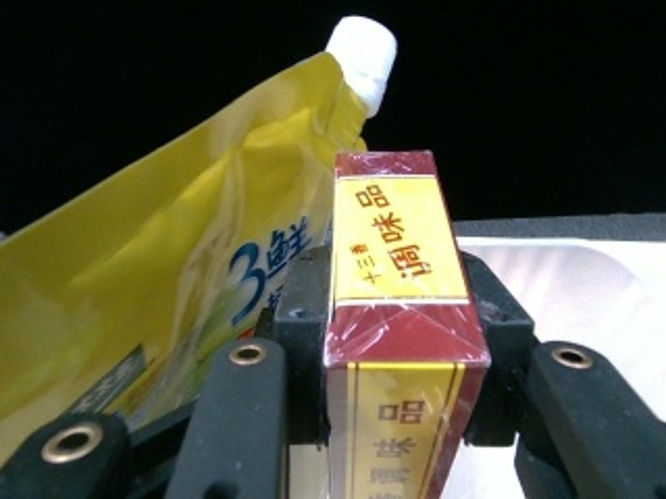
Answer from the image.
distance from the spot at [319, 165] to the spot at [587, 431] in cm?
8.2
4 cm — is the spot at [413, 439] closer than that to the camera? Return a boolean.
false
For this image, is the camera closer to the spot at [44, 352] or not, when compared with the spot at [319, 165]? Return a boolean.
true
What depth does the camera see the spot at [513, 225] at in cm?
104.7
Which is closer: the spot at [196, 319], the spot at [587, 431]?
spot at [587, 431]
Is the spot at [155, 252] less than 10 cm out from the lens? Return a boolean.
true
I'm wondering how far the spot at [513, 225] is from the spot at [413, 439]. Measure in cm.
105.7
